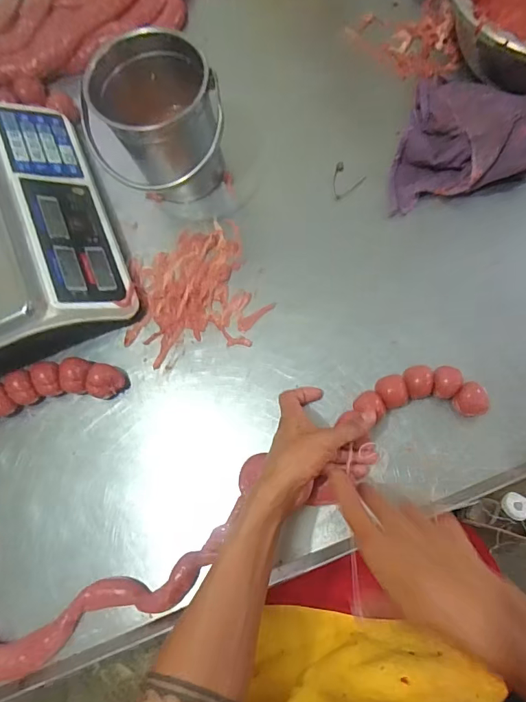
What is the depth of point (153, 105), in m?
0.476
